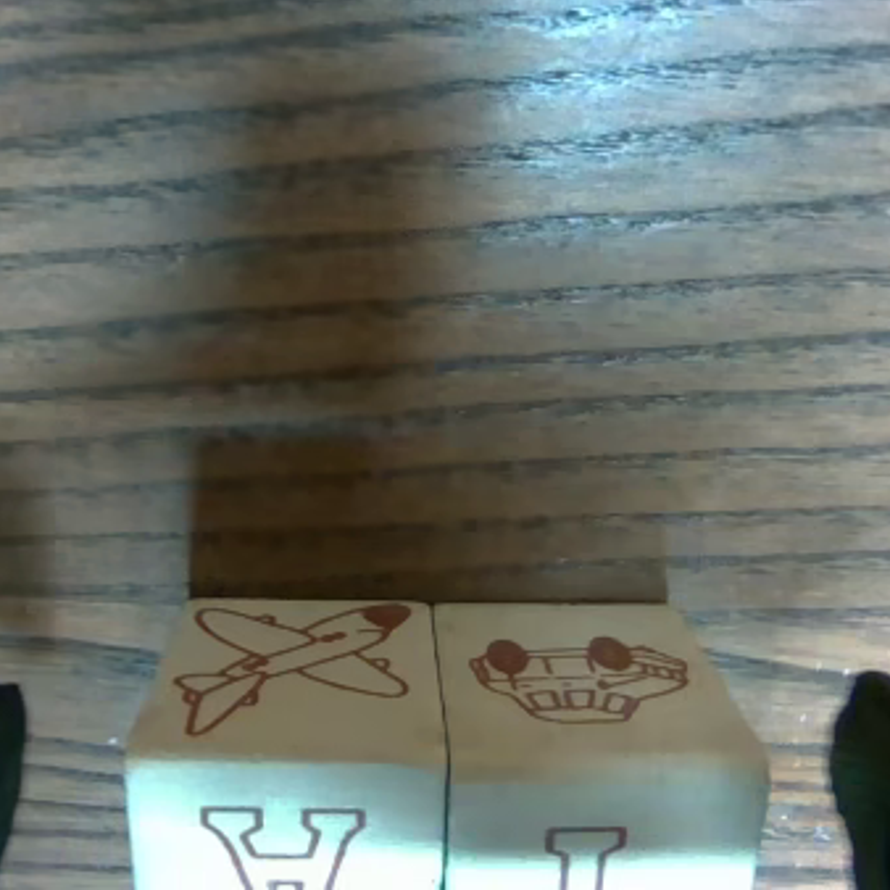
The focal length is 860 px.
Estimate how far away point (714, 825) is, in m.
0.081
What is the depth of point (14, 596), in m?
0.107
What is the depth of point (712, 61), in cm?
8.9
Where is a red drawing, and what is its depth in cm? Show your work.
Position in the image: (570, 683)
Edge pixels: (477, 680), (685, 680)
Size in the image = 685 - 477 = 208 px
True size ≈ 2.2 cm
Distance = focal length * true size / size in the image = 860 * 2.2 / 208 = 9.1 cm
